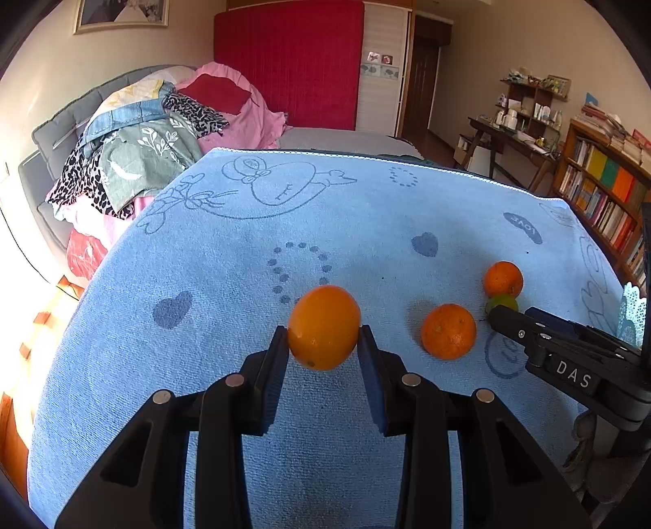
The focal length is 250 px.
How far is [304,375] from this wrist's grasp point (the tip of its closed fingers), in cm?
3.4

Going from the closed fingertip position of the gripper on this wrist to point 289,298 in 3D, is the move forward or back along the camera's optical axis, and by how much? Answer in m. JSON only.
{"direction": "forward", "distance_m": 0.052}

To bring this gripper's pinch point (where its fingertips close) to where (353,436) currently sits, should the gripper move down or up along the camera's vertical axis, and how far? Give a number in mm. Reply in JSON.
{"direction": "down", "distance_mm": 59}

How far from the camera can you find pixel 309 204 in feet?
0.873

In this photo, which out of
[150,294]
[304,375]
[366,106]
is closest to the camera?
[304,375]

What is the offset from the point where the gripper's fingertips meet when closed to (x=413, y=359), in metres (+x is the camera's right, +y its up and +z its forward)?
(0.061, -0.027, 0.022)

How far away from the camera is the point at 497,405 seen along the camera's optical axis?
2.24 inches

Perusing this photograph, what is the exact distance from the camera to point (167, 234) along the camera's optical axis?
221 millimetres

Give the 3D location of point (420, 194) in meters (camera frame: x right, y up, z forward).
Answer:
(0.134, 0.102, 0.316)

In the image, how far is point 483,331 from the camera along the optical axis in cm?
17.0

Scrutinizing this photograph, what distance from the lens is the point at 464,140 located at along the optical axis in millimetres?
2351

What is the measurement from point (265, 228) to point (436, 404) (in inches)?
8.29

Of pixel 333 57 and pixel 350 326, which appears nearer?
pixel 350 326

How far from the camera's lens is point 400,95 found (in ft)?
8.367

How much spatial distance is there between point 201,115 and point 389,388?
1237 mm

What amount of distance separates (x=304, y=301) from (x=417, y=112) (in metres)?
5.635

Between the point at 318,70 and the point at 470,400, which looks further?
the point at 318,70

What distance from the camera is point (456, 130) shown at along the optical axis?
124.06 inches

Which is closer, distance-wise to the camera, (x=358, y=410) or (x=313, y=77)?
(x=358, y=410)

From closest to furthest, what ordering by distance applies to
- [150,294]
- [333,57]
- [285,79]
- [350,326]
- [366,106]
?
[350,326] → [150,294] → [333,57] → [285,79] → [366,106]

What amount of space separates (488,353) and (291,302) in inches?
6.28

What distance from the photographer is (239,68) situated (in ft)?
7.073

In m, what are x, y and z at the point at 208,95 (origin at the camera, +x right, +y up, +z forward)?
(-0.700, 1.055, 1.144)

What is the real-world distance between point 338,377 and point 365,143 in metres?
1.818

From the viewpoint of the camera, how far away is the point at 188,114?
0.825 m

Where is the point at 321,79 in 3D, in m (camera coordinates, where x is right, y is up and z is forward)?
(-0.021, 2.116, 2.225)

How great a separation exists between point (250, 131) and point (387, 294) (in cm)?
139.4
